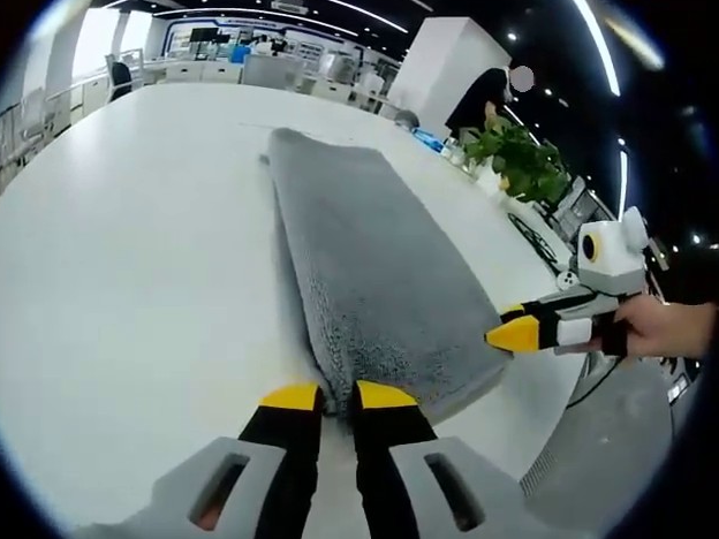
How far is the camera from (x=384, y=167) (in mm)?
328

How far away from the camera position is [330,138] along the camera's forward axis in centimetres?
41.7

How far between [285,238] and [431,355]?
13.8 centimetres

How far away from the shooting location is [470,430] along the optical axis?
13.3cm

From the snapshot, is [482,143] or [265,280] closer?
[265,280]

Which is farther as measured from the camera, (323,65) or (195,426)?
(323,65)

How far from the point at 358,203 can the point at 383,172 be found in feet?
0.375

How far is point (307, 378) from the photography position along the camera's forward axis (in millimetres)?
121

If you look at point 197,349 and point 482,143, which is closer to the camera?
point 197,349

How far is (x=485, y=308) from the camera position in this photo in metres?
0.205

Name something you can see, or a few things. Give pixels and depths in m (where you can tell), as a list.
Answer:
- potted green plant (520, 159): 0.565 m
- white table (126, 245)
- grey towel (366, 270): 0.170 m

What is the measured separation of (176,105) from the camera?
33.5 centimetres

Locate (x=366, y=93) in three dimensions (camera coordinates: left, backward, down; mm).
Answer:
(-114, -2317, -2052)

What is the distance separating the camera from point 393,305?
0.521 ft

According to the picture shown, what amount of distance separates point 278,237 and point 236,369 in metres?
0.109

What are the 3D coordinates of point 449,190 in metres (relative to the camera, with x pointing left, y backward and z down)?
(-0.201, -0.495, -0.174)

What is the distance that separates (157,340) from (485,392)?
0.761ft

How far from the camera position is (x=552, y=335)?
0.485ft
